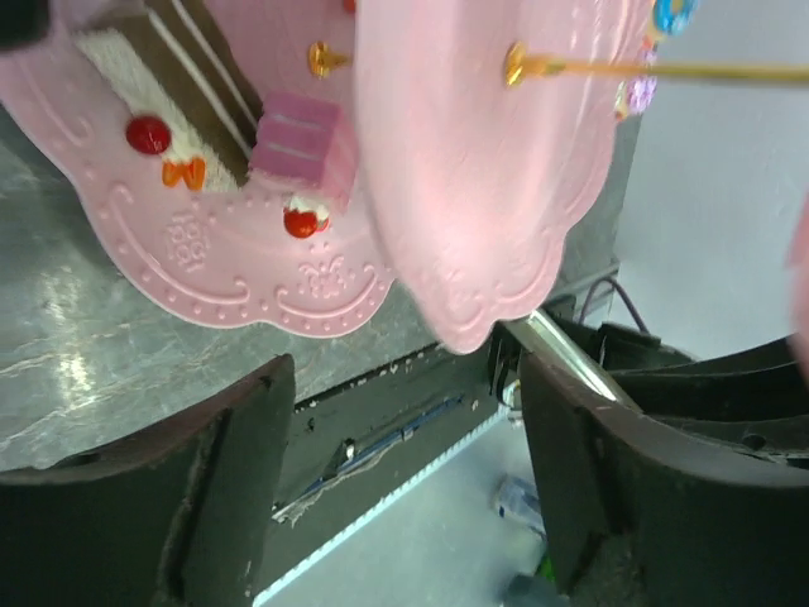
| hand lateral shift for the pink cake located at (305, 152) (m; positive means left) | +0.036 |
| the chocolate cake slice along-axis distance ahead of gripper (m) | 0.077 |
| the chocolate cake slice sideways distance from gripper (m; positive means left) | +0.075 |
